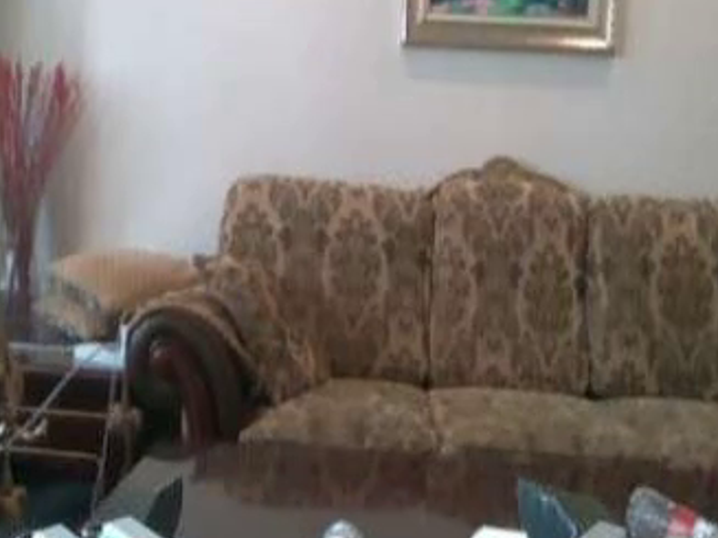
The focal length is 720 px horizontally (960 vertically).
Hey, which is nearer the camera, point column 407, row 66 or point column 214, row 418? The nearer one is point column 214, row 418.
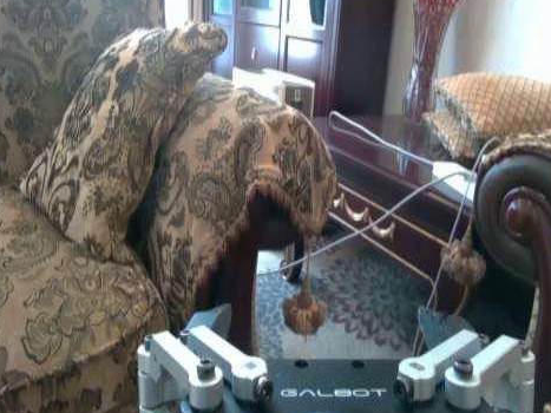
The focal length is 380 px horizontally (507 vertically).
Hey, which is nearer the camera, point column 276, row 220 or the vase at column 425, row 58? The nearer one is point column 276, row 220.
